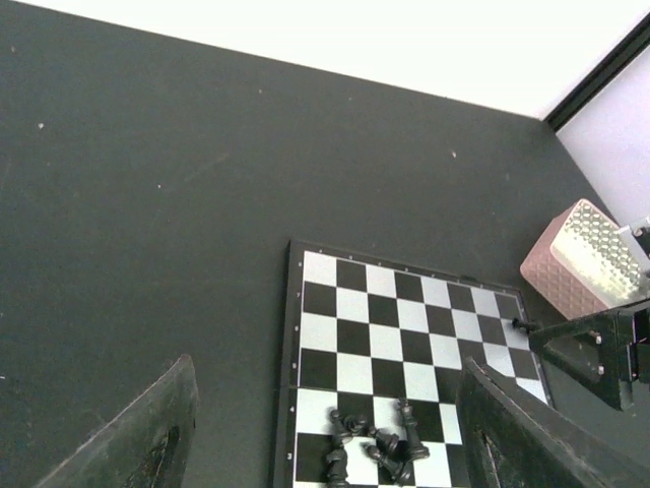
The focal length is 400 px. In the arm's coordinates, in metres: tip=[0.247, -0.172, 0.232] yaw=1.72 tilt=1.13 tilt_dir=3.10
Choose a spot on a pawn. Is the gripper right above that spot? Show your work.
Pawn: pixel (387, 441)
Where the gripper would land: (204, 485)
Offset right in the image ≈ 0.125 m
Offset up in the image ≈ 0.032 m
Image right, in the arm's axes = (cos(yaw), sin(yaw)) = (cos(1.72), sin(1.72)) = (-0.149, 0.989)
Image up, in the arm's axes = (-sin(yaw), cos(yaw)) = (-0.989, -0.149)
Move = offset right * image right + offset up * image up = 0.125 * (-0.149, 0.989) + 0.032 * (-0.989, -0.149) = (-0.050, 0.119) m
New position = tip + move = (0.247, -0.172) + (-0.050, 0.119) = (0.197, -0.053) m
Distance to move = sqrt((-0.050)^2 + 0.119^2) = 0.129 m
Lined up (within 0.02 m)? 0.129 >= 0.02, so no
